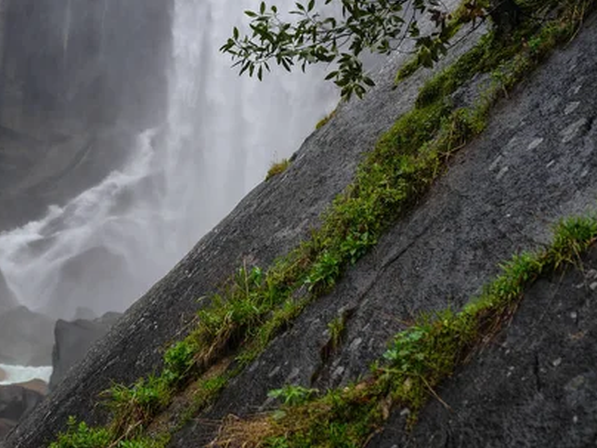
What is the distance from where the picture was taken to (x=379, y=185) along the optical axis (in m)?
3.98

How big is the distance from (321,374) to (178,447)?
92cm

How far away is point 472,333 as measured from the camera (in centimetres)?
235

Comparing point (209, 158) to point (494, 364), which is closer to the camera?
point (494, 364)

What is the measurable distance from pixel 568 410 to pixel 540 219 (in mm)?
1136

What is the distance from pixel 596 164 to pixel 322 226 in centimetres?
188

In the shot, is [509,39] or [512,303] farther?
[509,39]

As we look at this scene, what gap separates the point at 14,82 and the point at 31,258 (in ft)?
45.9

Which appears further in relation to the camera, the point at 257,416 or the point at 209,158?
the point at 209,158

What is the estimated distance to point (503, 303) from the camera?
2.37 m

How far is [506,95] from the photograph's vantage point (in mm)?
3948

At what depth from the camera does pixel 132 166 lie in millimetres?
51631

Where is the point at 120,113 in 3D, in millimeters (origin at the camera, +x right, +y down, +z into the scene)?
(-15760, -9817, 51532)

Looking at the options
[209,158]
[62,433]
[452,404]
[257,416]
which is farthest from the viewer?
[209,158]

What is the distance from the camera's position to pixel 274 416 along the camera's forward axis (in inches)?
103

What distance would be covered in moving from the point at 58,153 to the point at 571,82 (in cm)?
5005

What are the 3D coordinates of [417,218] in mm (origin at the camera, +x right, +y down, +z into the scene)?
(682, -36, 3524)

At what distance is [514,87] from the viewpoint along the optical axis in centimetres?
395

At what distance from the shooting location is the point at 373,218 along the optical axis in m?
3.74

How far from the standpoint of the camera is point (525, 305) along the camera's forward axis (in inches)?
91.5

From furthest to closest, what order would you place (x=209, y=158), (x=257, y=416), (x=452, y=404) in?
(x=209, y=158)
(x=257, y=416)
(x=452, y=404)

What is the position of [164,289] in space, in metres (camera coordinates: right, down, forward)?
(-1.32, 0.64, 5.82)

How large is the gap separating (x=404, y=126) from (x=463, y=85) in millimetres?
510
